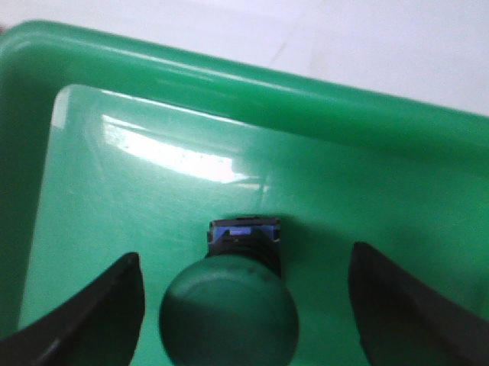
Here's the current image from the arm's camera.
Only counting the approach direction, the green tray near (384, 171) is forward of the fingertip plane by six centimetres.
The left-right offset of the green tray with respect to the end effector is six centimetres to the right.
